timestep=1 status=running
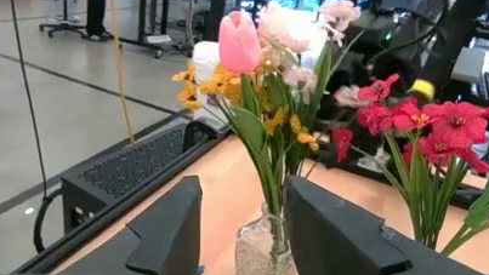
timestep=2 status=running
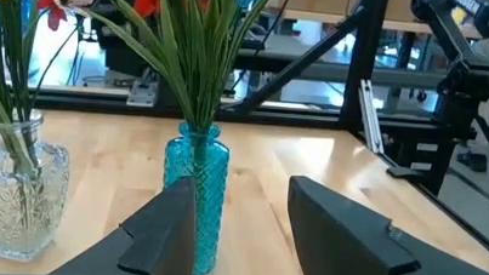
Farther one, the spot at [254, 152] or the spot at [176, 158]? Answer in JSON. {"estimate": "spot at [254, 152]"}
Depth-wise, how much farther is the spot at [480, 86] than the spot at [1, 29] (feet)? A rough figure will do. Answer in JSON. {"estimate_ft": 2}
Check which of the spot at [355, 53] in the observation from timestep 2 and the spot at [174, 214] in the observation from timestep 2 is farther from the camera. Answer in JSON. {"estimate": "spot at [355, 53] in the observation from timestep 2"}
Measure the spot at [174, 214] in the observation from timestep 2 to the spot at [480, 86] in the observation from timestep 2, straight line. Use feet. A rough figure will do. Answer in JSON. {"estimate_ft": 3}
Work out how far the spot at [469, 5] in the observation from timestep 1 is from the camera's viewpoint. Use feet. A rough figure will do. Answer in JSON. {"estimate_ft": 2}
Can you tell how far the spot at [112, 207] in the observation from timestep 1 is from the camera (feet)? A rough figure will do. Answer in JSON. {"estimate_ft": 2}
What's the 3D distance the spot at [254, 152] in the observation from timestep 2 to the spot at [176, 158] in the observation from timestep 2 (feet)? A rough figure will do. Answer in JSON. {"estimate_ft": 1}
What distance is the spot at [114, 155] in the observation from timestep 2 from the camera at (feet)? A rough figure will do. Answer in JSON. {"estimate_ft": 2}
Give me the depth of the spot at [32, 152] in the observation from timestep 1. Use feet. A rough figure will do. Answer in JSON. {"estimate_ft": 8}
